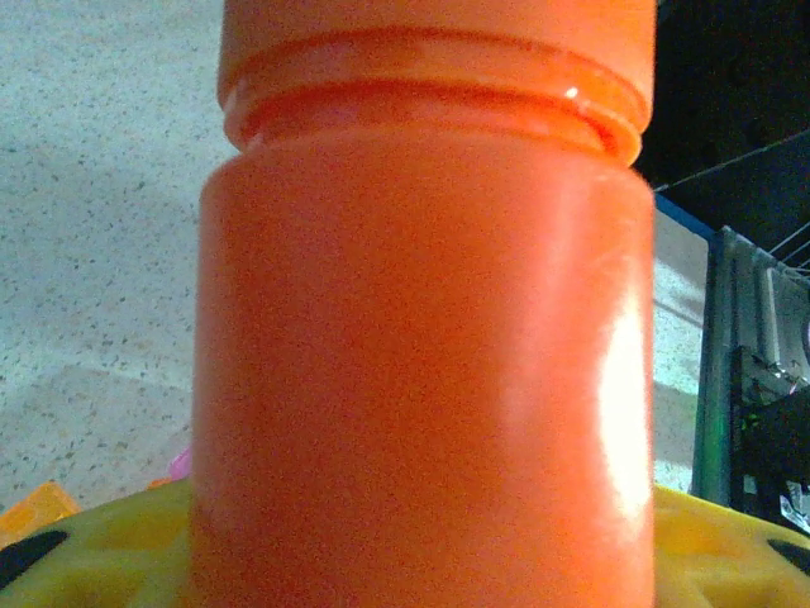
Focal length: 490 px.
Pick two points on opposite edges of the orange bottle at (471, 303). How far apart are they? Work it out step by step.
Physical span ~ 5.1 cm
Endpoints: (199, 302), (649, 304)
Apparent span = sqrt((649 - 199)**2 + (304 - 302)**2) = 450 px
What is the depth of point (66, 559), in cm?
5.7
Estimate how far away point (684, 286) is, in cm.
48.6
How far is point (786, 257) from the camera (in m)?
0.588
